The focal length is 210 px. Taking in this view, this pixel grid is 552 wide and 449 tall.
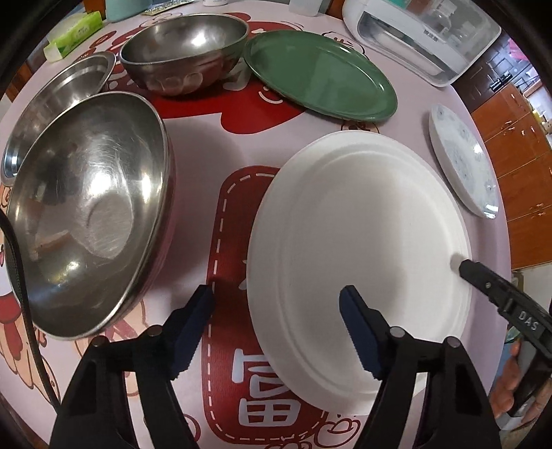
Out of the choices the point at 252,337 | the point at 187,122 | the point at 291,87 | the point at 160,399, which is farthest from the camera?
the point at 291,87

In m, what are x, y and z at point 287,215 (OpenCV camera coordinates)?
(0.008, -0.011, 0.130)

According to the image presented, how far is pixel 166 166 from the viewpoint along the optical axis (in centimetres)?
6.7

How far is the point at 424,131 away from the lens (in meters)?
0.207

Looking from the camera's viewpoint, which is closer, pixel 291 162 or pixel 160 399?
pixel 160 399

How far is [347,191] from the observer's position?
0.512 feet

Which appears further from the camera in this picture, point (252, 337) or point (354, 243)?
point (354, 243)

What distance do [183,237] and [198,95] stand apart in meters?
0.130

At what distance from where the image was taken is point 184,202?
0.431 feet

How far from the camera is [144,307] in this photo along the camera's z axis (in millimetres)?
112

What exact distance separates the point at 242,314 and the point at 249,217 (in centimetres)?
6.2

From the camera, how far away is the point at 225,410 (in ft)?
0.346

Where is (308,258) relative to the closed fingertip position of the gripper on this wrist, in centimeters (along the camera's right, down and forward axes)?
(2.3, -1.9, 0.8)

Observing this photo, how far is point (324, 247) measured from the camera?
142 mm

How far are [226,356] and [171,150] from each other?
11.8 cm

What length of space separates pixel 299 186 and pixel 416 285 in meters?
0.134

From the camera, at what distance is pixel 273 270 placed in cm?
12.2

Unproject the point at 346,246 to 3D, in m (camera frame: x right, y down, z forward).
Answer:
(0.052, 0.009, 0.146)

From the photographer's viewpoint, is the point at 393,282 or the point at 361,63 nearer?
the point at 393,282

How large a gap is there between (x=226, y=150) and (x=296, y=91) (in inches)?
3.71

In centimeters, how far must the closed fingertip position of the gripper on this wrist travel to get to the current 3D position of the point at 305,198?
6.2

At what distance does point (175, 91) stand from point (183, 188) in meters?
0.084

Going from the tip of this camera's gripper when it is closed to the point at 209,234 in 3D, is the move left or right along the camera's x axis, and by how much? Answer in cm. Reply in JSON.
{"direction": "left", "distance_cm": 4.1}

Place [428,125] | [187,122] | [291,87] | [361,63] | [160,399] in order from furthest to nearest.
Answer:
[428,125]
[361,63]
[291,87]
[187,122]
[160,399]

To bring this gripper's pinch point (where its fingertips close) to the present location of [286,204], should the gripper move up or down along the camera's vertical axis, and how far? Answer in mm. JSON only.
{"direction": "up", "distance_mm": 53}

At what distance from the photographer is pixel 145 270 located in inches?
2.45

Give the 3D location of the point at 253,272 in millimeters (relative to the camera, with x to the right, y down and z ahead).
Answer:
(-12, 21, 115)
